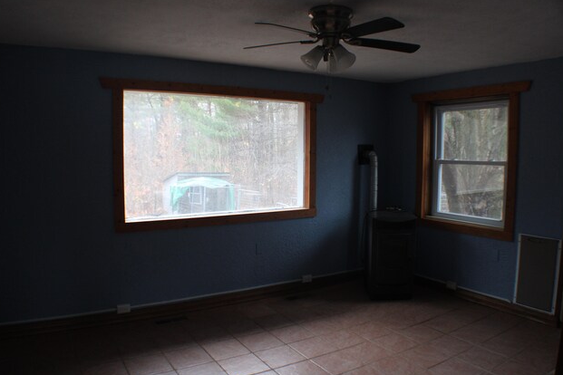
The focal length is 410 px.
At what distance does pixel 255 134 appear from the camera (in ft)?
14.7

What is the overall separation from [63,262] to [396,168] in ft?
12.7

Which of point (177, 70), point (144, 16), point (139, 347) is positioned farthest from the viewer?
point (177, 70)

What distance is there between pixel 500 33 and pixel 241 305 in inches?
131

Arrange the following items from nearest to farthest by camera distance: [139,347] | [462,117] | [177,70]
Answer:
1. [139,347]
2. [177,70]
3. [462,117]

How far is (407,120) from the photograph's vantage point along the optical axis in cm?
512

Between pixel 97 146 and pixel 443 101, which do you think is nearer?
pixel 97 146

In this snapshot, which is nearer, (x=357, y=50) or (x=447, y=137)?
(x=357, y=50)

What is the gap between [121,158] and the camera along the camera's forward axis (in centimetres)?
371

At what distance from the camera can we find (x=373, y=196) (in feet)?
16.2

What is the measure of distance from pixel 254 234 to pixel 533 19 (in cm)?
305

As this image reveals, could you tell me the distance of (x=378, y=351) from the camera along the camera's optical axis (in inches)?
130

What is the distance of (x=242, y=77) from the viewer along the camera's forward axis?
4.26 m

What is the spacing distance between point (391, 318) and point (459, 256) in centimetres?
118

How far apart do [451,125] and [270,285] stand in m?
2.76

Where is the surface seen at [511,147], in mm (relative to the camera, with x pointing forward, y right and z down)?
(4047, 2258, -396)

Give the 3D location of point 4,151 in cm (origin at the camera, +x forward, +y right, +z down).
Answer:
(333, -221, -29)

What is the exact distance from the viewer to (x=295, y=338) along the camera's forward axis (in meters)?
3.53

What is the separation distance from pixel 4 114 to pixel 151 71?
1235 millimetres

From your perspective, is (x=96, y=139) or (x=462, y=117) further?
(x=462, y=117)

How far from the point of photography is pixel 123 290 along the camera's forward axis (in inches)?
150

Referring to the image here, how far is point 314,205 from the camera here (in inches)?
189

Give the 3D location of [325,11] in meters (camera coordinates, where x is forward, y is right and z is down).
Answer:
(2.41, 0.26, -1.02)
